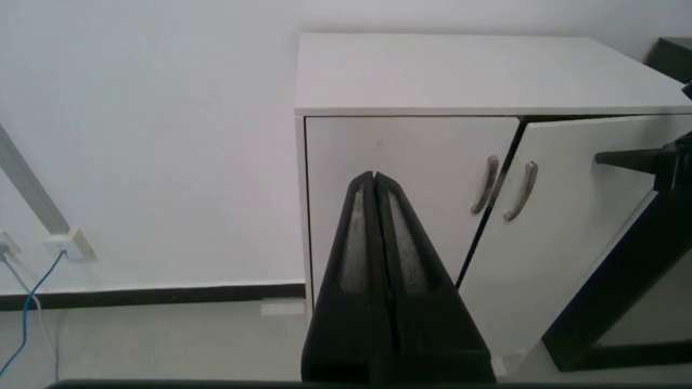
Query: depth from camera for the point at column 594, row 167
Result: 44.8 centimetres
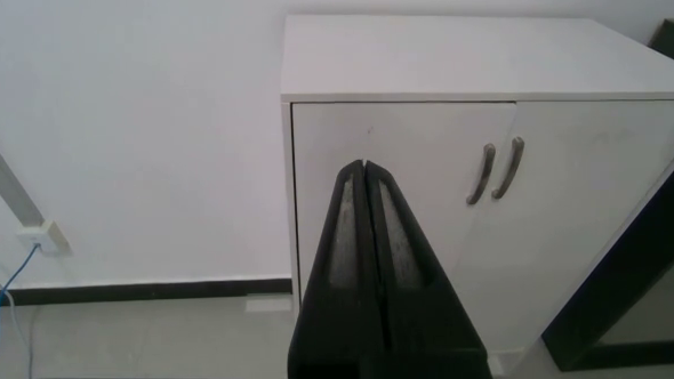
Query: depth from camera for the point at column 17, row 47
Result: 55.9 centimetres
